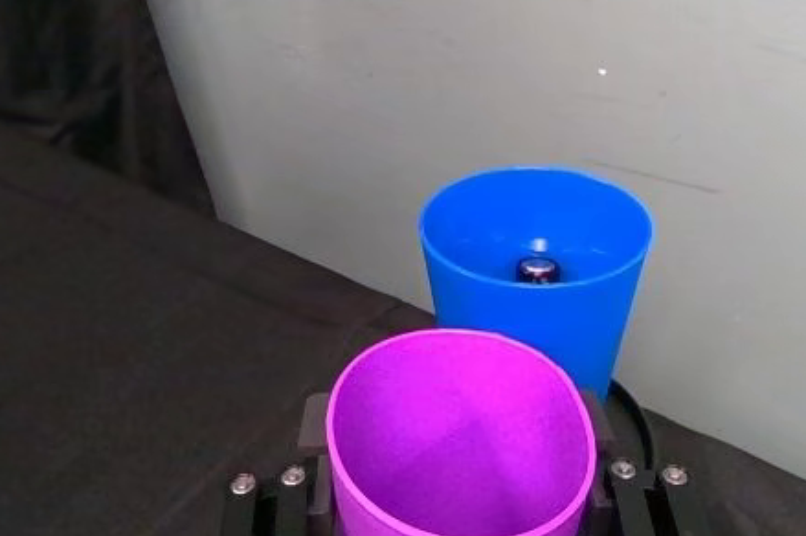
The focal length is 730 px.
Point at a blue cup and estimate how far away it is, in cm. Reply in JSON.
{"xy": [498, 219], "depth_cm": 23.1}
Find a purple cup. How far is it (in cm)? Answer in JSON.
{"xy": [461, 435], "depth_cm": 15.7}
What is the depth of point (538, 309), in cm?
18.6
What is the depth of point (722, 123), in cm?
57.8
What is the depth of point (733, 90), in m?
0.562
